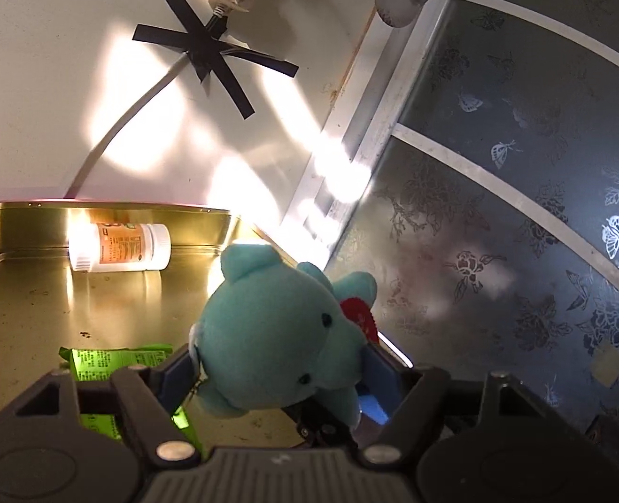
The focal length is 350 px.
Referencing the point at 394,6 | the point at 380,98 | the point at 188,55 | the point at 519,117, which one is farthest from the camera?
the point at 380,98

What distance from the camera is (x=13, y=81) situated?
21.0 cm

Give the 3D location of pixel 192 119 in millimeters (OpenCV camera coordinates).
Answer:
(-139, -163, 389)

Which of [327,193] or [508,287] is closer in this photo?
[508,287]

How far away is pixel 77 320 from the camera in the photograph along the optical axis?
0.256 metres

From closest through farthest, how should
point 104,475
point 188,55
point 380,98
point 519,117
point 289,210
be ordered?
point 104,475
point 188,55
point 519,117
point 380,98
point 289,210

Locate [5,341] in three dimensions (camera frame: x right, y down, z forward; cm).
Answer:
(-23.7, 6.8, 19.1)

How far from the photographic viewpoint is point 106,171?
344 mm

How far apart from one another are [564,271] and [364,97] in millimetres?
395

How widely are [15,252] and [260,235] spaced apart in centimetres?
29.1

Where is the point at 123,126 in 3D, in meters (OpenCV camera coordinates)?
(-0.202, -0.142, 0.330)

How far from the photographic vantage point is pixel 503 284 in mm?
445

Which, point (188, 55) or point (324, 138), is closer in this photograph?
point (188, 55)

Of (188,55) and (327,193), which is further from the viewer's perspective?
(327,193)

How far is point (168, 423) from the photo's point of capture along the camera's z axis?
66 mm

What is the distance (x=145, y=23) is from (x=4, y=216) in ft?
0.798

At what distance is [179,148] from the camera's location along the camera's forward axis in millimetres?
400

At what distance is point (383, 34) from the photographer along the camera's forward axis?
475 millimetres

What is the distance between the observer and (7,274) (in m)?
0.247

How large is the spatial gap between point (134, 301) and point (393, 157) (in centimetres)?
43.6

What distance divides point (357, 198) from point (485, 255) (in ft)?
0.760

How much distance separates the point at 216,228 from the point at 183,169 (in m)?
0.089

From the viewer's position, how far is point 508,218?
43.6 cm
